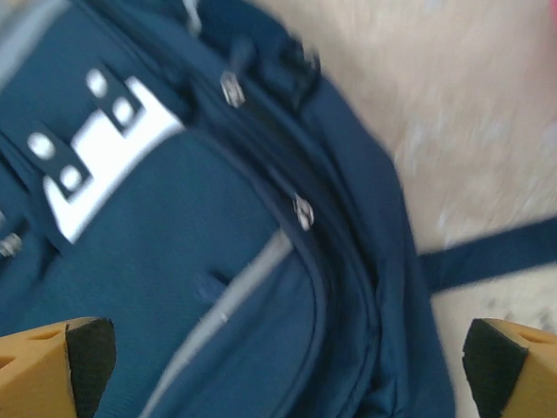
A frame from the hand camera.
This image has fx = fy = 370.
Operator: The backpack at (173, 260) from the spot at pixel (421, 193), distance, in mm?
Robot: ~144 millimeters
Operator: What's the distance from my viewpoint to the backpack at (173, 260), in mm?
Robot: ~193 millimeters
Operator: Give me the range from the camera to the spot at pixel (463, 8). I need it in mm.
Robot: ~230 millimeters
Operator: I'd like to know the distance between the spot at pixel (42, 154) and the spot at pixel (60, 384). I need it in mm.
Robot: ~231 millimeters
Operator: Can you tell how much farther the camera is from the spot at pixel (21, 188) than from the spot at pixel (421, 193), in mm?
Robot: ~55 millimeters
